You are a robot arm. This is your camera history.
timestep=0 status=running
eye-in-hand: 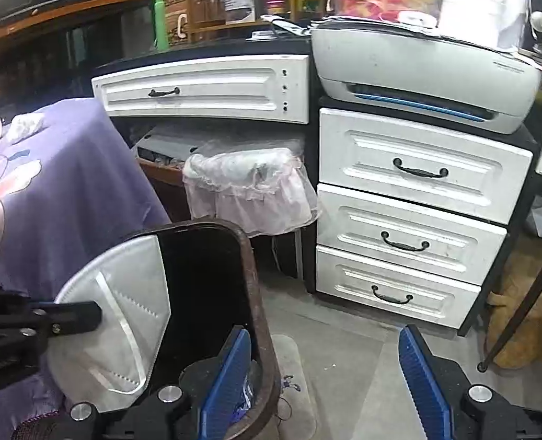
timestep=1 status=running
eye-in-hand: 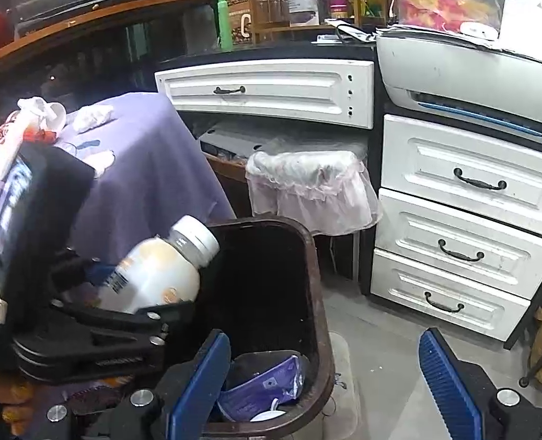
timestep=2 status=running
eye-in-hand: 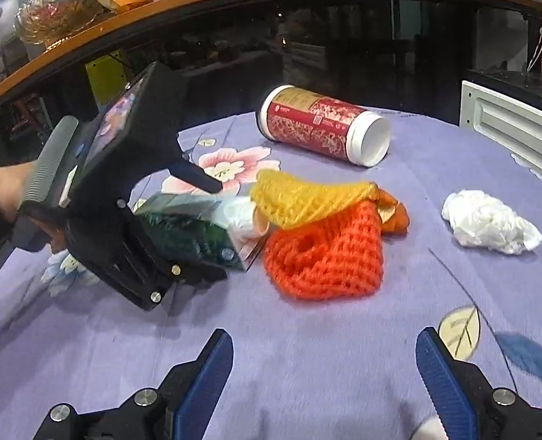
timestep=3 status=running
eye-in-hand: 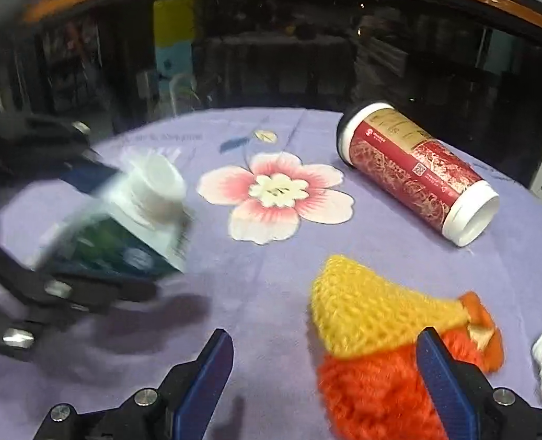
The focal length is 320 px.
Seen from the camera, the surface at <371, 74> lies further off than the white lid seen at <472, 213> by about 149.8 cm.
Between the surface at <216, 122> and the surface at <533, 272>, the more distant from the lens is the surface at <216, 122>.
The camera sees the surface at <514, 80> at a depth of 95.5 cm.
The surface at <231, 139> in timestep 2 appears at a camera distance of 51.8 cm.
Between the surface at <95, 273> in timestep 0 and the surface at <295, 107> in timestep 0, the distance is 54.8 cm.
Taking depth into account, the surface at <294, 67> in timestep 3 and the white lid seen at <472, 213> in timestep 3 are 144.8 cm apart.
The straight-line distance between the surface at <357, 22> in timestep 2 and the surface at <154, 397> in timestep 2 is 206.7 cm.
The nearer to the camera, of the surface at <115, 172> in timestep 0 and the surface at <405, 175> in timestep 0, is the surface at <115, 172> in timestep 0.
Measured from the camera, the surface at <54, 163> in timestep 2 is 17.8 cm away.
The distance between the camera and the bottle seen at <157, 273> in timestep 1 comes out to 21.2 cm.
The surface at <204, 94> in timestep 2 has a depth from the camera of 149.7 cm.
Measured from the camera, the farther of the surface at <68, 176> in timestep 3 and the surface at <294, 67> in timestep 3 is the surface at <294, 67> in timestep 3.
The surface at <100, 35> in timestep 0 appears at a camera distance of 123.9 cm.
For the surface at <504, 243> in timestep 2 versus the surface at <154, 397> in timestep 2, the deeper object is the surface at <504, 243> in timestep 2.
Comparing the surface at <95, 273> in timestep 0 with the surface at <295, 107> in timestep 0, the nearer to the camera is the surface at <95, 273> in timestep 0.
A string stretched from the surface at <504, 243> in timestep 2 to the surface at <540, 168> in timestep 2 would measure 51.2 cm.
